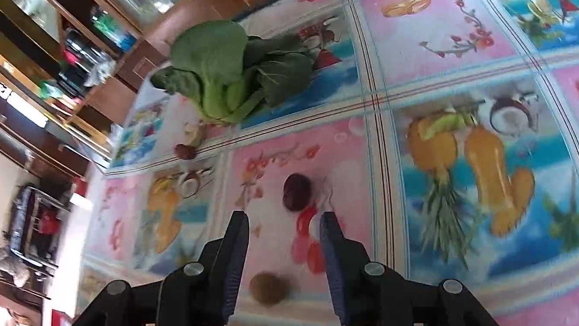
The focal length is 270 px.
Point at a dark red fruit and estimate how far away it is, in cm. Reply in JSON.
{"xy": [297, 192], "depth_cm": 17.2}
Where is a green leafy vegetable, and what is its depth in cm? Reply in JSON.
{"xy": [227, 74], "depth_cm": 21.4}
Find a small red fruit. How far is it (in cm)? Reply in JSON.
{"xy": [184, 152], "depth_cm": 27.3}
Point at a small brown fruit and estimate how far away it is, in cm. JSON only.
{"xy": [269, 286], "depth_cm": 14.4}
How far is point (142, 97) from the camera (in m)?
0.452
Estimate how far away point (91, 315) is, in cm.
5.0
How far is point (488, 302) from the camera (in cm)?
8.9
